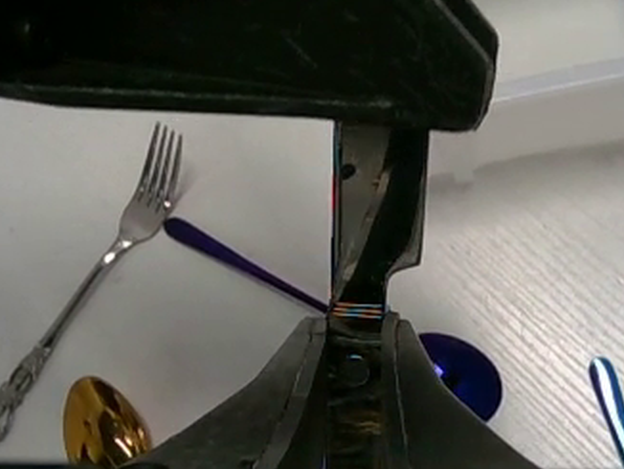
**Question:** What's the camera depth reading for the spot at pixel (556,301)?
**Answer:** 0.355 m.

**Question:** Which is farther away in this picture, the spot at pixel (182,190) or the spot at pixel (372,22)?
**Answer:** The spot at pixel (182,190).

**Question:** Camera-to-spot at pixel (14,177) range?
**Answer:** 0.479 m.

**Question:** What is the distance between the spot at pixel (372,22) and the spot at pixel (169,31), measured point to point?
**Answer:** 0.033 m.

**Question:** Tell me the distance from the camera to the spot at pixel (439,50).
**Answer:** 0.122 m.

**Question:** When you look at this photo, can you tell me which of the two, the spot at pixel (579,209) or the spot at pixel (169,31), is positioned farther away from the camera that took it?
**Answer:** The spot at pixel (579,209).

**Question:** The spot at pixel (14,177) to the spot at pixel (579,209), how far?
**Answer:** 0.335 m.

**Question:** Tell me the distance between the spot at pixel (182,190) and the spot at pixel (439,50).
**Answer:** 0.331 m.

